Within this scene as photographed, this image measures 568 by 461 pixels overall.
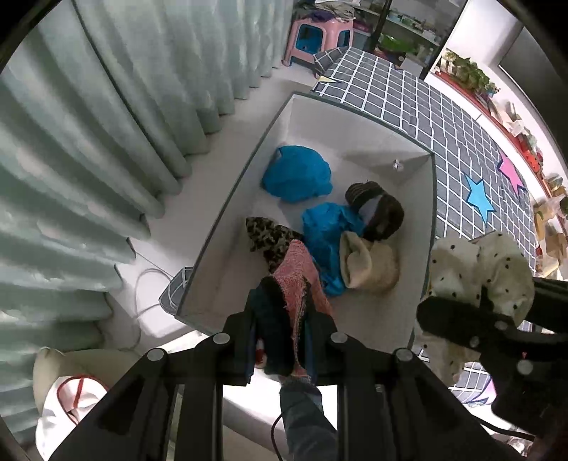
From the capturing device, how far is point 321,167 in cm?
25.3

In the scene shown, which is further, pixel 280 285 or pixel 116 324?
pixel 116 324

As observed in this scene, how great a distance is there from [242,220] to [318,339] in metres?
0.186

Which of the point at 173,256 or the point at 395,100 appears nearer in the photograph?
the point at 395,100

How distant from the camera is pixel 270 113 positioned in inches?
39.41

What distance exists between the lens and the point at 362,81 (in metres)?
0.369

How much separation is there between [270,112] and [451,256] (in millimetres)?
1161

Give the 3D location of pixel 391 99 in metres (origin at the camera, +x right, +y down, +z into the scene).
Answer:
(0.253, -0.320, 0.362)

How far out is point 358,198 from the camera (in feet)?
0.825

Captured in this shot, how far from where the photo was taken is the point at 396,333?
0.599 ft

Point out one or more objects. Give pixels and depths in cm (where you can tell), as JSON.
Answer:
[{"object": "curtain", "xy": [107, 142], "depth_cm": 42.7}, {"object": "checked rug", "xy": [454, 135]}, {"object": "dotted cloth", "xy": [476, 266]}, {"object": "leopard cloth", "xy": [270, 238], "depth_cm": 21.3}, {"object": "bin", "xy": [424, 227], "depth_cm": 20.3}, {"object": "pink stool", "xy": [320, 39]}]

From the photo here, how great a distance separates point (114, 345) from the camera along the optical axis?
0.688 m

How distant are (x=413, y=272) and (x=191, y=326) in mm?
218

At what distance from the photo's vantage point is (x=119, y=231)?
0.657 meters

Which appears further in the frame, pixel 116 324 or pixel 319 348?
pixel 116 324

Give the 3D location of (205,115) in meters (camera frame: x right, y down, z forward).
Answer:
(-0.318, -0.556, 0.798)

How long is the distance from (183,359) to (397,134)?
0.988 feet

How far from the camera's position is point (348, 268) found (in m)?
0.222
